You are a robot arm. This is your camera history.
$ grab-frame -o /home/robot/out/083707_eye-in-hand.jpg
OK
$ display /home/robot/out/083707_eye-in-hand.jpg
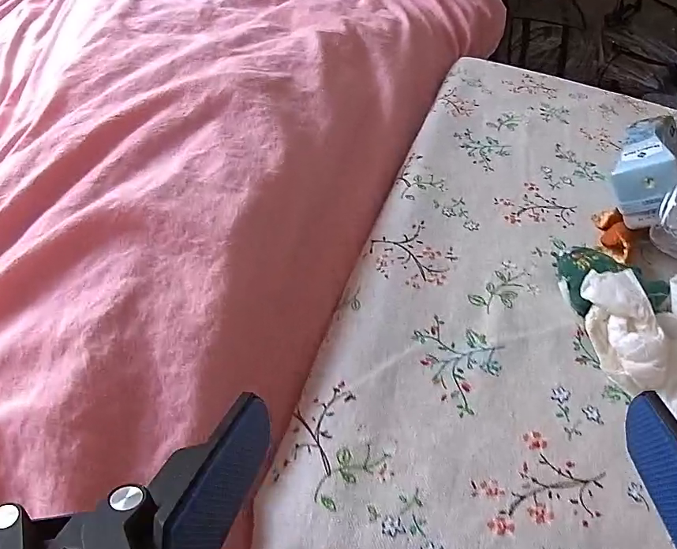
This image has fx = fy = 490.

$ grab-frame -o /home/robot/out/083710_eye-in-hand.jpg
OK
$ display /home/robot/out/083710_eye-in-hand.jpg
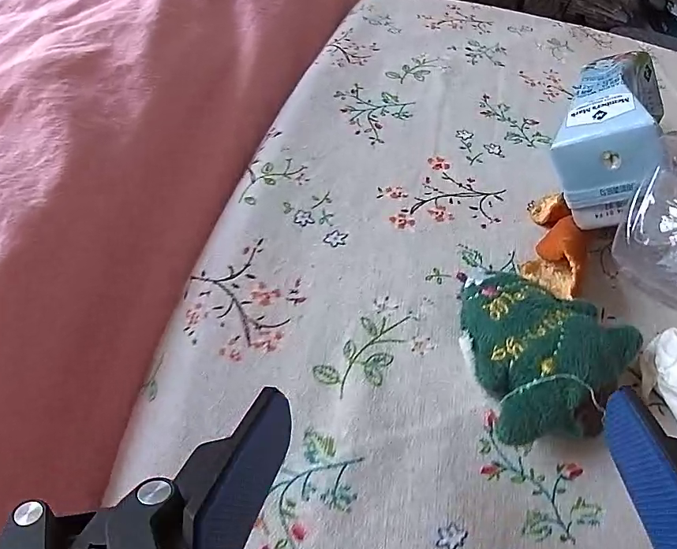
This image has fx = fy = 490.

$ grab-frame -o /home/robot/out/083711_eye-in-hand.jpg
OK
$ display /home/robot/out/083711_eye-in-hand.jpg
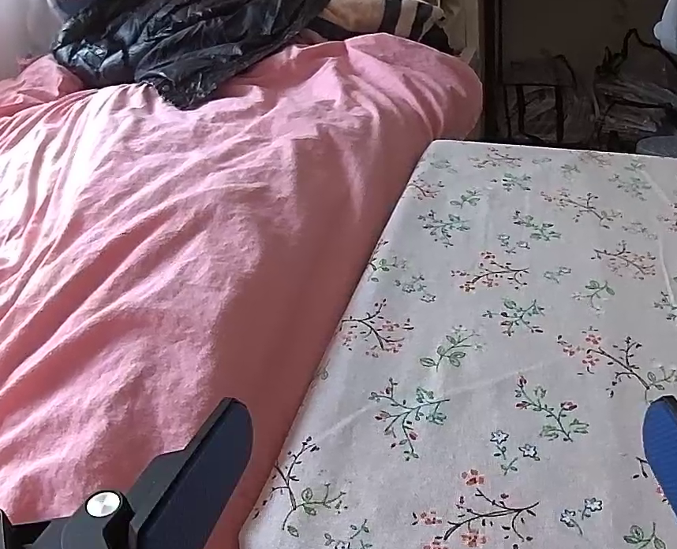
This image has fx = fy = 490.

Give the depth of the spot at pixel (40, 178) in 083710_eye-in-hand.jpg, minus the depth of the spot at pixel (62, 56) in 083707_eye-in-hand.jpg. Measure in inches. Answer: -8.4in
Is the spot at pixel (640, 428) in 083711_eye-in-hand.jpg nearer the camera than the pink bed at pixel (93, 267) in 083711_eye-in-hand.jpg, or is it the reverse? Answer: The spot at pixel (640, 428) in 083711_eye-in-hand.jpg
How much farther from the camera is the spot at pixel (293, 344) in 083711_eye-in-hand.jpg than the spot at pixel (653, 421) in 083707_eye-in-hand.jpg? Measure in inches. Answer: 9.0in
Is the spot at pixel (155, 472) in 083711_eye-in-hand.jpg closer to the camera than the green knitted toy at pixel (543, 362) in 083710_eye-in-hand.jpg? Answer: Yes
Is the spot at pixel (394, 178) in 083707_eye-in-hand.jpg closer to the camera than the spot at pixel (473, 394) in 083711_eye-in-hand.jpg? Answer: No
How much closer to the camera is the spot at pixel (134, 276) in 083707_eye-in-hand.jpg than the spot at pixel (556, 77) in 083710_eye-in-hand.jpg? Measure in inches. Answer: 2.9in
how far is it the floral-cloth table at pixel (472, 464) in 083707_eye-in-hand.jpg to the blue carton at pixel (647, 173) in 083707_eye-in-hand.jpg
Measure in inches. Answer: 8.0in
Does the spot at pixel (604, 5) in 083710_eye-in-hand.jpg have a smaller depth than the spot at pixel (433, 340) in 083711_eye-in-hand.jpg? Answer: No
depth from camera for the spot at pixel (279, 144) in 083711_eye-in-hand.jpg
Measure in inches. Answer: 18.8in
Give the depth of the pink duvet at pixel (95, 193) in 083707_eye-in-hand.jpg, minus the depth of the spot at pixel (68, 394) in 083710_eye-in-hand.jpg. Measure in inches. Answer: 3.5in
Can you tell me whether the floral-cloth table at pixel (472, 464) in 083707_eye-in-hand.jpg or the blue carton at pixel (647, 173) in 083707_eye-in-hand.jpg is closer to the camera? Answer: The floral-cloth table
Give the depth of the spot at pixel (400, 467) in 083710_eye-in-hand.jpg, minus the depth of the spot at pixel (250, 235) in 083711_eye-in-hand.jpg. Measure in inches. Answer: -8.3in
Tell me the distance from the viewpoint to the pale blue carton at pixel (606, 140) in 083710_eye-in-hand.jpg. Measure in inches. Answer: 6.1in
